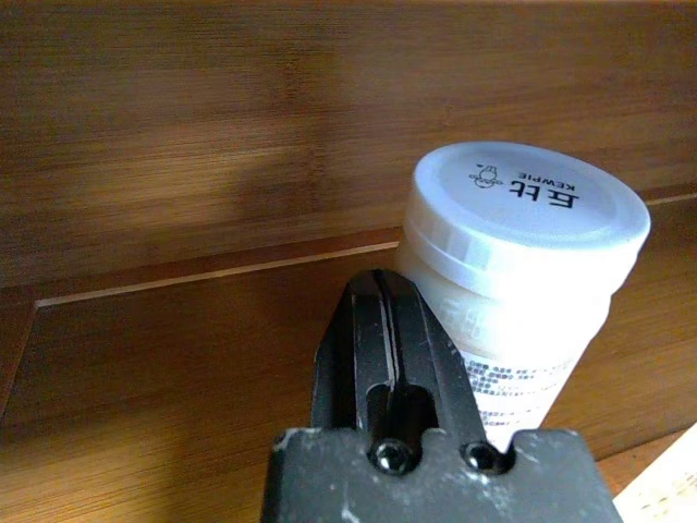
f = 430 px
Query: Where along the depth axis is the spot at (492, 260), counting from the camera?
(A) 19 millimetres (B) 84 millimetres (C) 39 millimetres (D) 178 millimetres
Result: B
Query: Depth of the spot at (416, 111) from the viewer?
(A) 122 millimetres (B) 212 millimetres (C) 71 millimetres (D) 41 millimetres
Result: B
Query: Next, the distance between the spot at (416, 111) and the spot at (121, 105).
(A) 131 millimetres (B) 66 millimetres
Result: A
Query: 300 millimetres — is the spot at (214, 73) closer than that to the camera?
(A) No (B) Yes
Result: B
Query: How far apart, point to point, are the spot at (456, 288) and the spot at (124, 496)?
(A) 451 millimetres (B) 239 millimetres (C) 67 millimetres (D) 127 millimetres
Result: D
